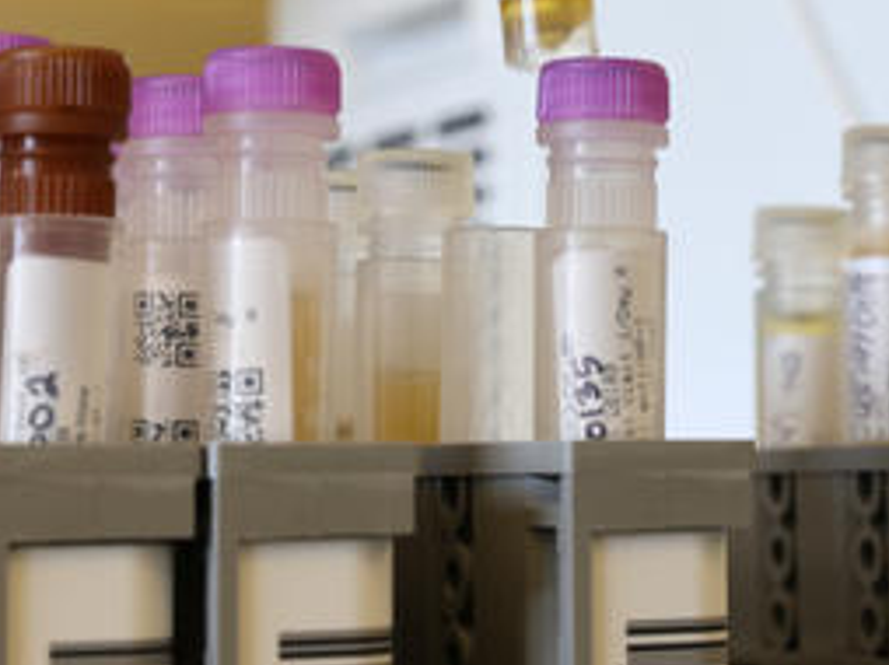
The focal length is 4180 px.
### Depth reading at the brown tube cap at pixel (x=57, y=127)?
14.3 inches

